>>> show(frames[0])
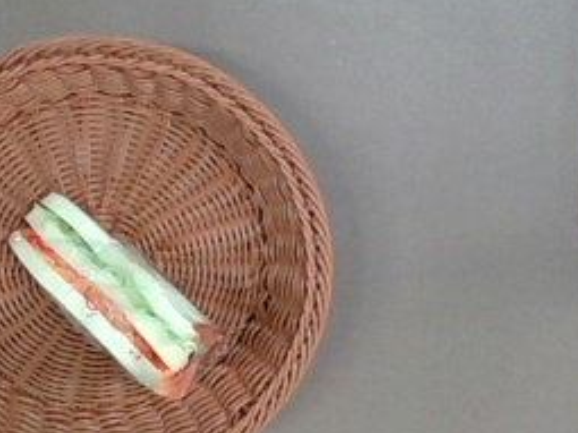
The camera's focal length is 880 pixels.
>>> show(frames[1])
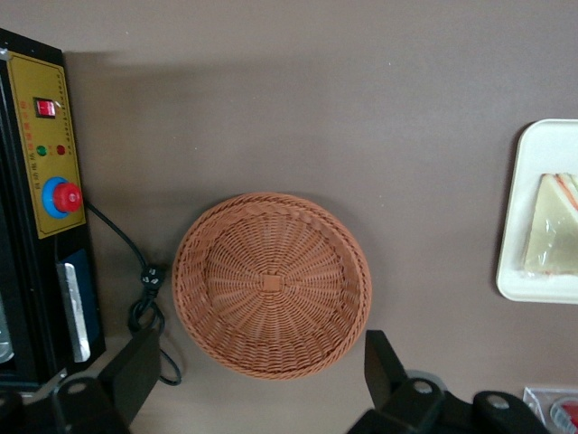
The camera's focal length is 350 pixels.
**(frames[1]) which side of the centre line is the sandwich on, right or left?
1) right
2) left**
1) right

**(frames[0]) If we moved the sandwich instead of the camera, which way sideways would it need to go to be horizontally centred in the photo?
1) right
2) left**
1) right

